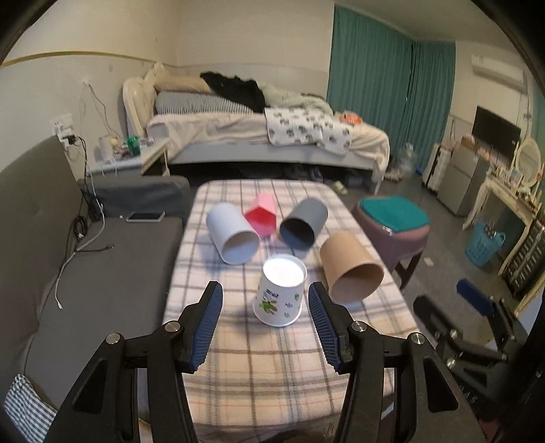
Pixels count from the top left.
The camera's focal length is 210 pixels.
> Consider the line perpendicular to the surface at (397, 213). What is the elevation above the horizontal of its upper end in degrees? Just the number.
88
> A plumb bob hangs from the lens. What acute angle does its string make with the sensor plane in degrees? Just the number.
35
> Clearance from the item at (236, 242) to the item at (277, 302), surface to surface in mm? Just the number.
79
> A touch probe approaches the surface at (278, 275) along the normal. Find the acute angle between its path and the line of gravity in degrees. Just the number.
4
